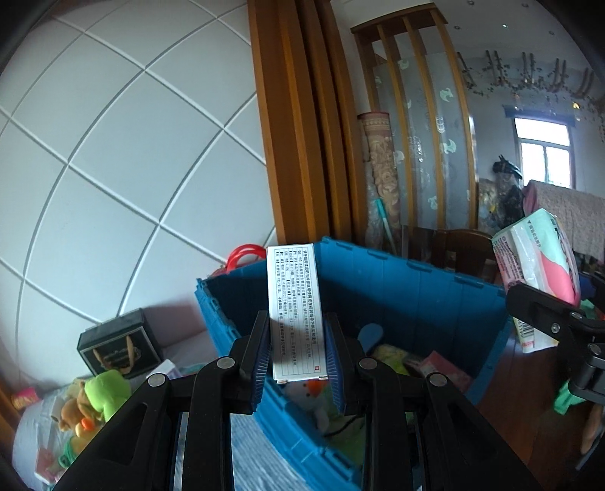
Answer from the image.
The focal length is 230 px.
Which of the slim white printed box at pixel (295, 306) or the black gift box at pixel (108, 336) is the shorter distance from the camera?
the slim white printed box
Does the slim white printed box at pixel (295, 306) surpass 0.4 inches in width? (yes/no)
yes
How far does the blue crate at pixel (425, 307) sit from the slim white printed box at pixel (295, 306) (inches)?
17.4 inches
